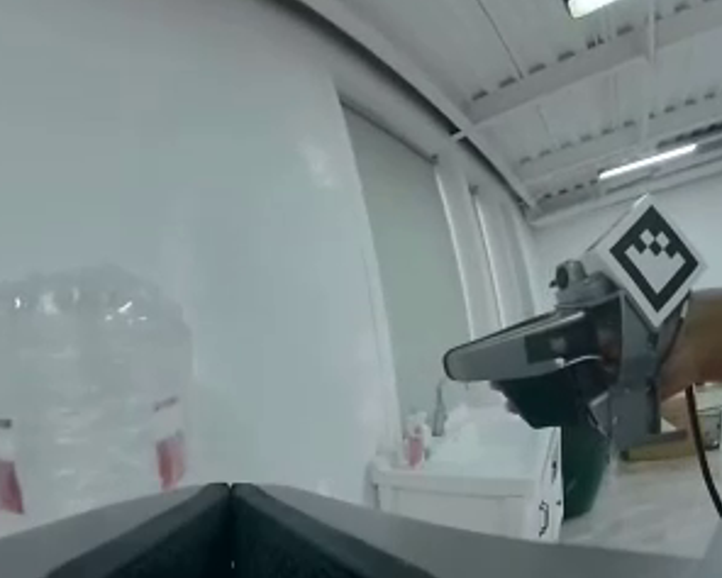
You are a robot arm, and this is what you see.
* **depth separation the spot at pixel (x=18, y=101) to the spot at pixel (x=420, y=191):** 82 inches.
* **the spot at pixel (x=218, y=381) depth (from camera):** 30 inches.
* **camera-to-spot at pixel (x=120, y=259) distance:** 25 inches.
